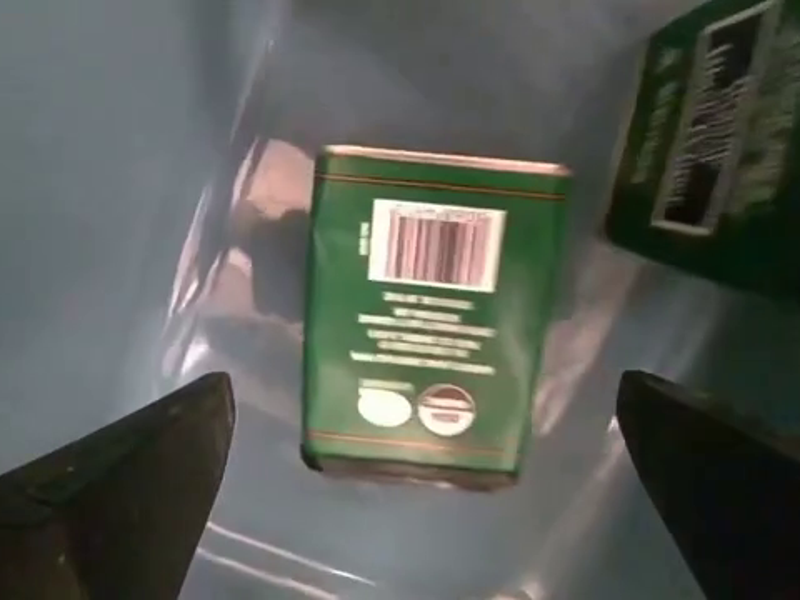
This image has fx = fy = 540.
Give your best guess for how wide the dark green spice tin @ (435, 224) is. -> 5.8 cm.
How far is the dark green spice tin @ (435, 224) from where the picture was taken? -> 12.5 cm.
